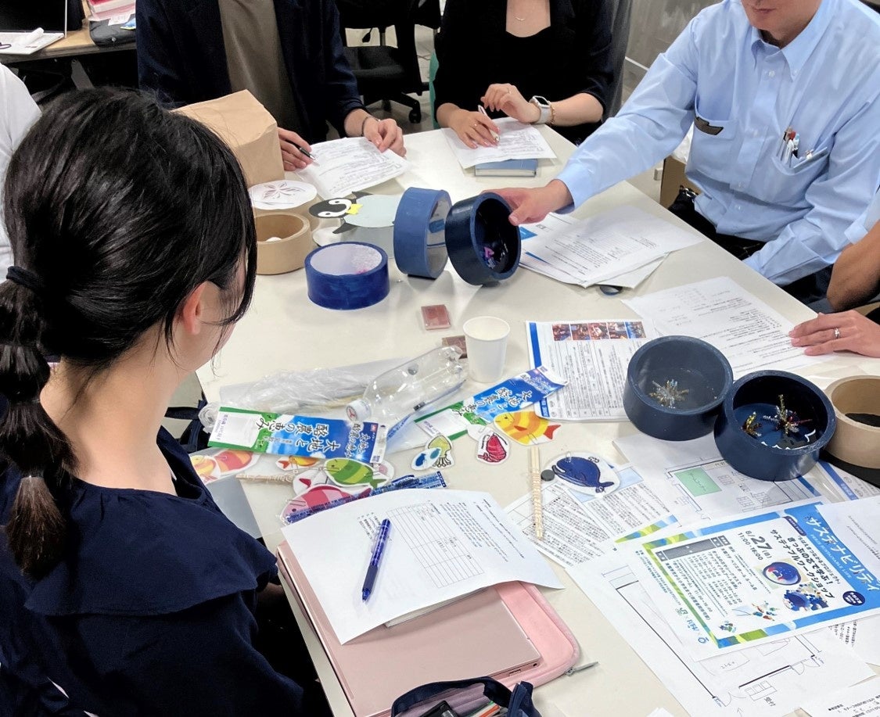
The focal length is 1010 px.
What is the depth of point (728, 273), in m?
1.75
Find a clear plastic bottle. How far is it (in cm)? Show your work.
Pixel: (409, 388)
Endpoints: (351, 420), (460, 357)
Size in the image = √((460 − 351)² + (420 − 357)²) = 126 px
Physical size ≈ 19.1 cm
Depth = focal length × physical size / size in the image = 1010 × 19.1 / 126 = 153.1 cm
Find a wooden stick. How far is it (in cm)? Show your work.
Pixel: (536, 492)
Endpoints: (535, 446), (539, 539)
Size in the image = √((539 − 535)² + (539 − 446)²) = 93 px
Physical size ≈ 12.5 cm
Depth = focal length × physical size / size in the image = 1010 × 12.5 / 93 = 135.8 cm
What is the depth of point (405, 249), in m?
1.71
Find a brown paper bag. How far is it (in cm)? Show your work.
Pixel: (244, 133)
Endpoints: (212, 99), (283, 177)
Size in the image = √((283 − 212)² + (177 − 99)²) = 105 px
Physical size ≈ 20.0 cm
Depth = focal length × physical size / size in the image = 1010 × 20.0 / 105 = 192.4 cm
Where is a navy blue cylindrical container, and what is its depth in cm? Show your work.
Pixel: (762, 452)
Endpoints: (723, 457), (824, 393)
Size in the image = √((824 − 723)² + (457 − 393)²) = 120 px
Physical size ≈ 16.2 cm
Depth = focal length × physical size / size in the image = 1010 × 16.2 / 120 = 136.3 cm
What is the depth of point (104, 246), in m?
1.03
